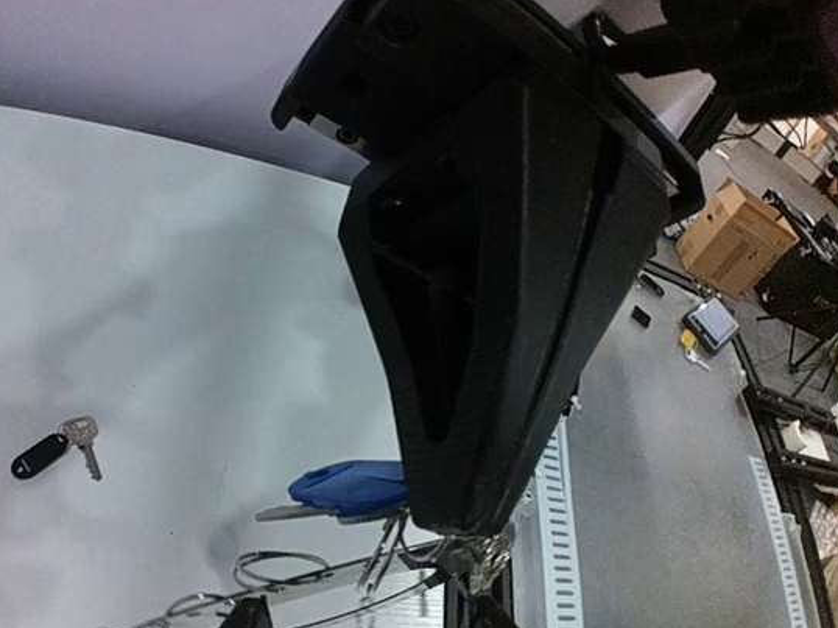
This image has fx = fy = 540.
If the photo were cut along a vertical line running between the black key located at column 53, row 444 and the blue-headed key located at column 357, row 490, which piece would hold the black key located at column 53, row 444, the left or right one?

Left.

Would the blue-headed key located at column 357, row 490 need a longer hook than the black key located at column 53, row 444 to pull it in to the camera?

No.

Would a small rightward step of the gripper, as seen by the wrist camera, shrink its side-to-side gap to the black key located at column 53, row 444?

No.

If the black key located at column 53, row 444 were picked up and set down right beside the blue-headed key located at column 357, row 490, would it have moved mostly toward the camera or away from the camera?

Toward the camera.

